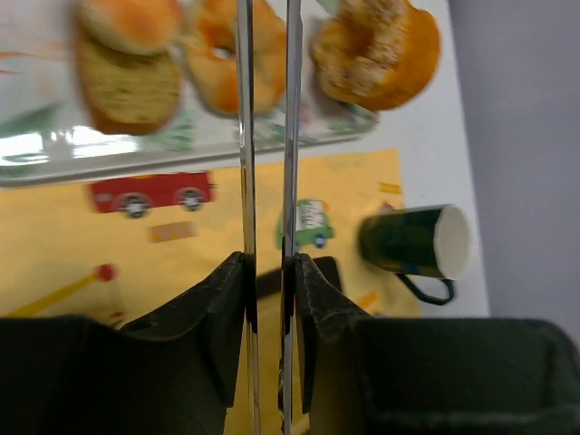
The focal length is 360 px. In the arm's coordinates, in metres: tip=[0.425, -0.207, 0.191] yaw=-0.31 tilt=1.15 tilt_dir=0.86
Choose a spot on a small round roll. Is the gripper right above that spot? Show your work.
Small round roll: pixel (130, 26)
Where the gripper would land: (133, 260)
Gap right in the picture ≈ -0.032 m
Gap up in the picture ≈ 0.147 m
Picture right, in the arm's axes = (cos(yaw), sin(yaw)) = (cos(-0.31), sin(-0.31)) = (0.952, -0.305)
Picture up, in the arm's axes = (-sin(yaw), cos(yaw)) = (0.305, 0.952)
Move = gap right * picture right + gap up * picture up = -0.032 * (0.952, -0.305) + 0.147 * (0.305, 0.952) = (0.014, 0.150) m
New position = tip + move = (0.425, -0.207) + (0.014, 0.150) = (0.439, -0.057) m
Length of the move = sqrt(0.014^2 + 0.150^2) = 0.151 m
Lined up (within 0.02 m)? 0.151 >= 0.02, so no
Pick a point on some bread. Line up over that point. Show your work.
Bread: pixel (130, 91)
Where the gripper would land: (133, 260)
Gap right in the picture ≈ -0.020 m
Gap up in the picture ≈ 0.121 m
Picture right, in the arm's axes = (cos(yaw), sin(yaw)) = (cos(-0.31), sin(-0.31)) = (0.952, -0.305)
Picture up, in the arm's axes = (-sin(yaw), cos(yaw)) = (0.305, 0.952)
Move = gap right * picture right + gap up * picture up = -0.020 * (0.952, -0.305) + 0.121 * (0.305, 0.952) = (0.018, 0.121) m
New position = tip + move = (0.425, -0.207) + (0.018, 0.121) = (0.443, -0.086) m
Length of the move = sqrt(0.018^2 + 0.121^2) = 0.122 m
Lined up before the move (within 0.02 m)? 0.122 >= 0.02, so no
